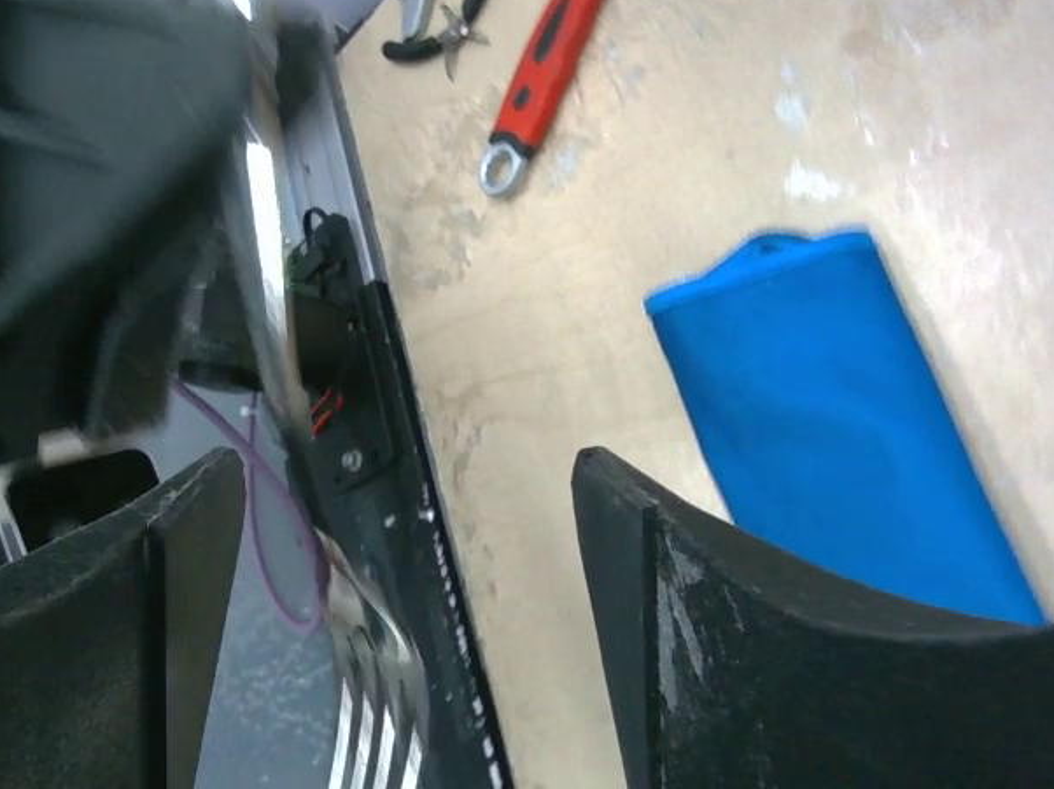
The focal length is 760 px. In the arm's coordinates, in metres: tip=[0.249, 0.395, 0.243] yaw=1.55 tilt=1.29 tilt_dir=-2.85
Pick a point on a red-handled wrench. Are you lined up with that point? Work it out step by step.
Red-handled wrench: at (545, 46)
Spot straight below the gripper: (808, 515)
Gap right in the picture: about -0.105 m
Gap up in the picture: about 0.266 m
Picture right, in the arm's axes = (cos(yaw), sin(yaw)) = (cos(1.55), sin(1.55)) = (0.021, 1.000)
Picture up, in the arm's axes = (-sin(yaw), cos(yaw)) = (-1.000, 0.021)
Move = gap right * picture right + gap up * picture up = -0.105 * (0.021, 1.000) + 0.266 * (-1.000, 0.021) = (-0.268, -0.099) m
Target = tip + move = (0.249, 0.395) + (-0.268, -0.099) = (-0.019, 0.296) m
Length of the move = sqrt((-0.268)^2 + (-0.099)^2) = 0.286 m
Lined up (within 0.02 m)? 0.286 >= 0.02, so no
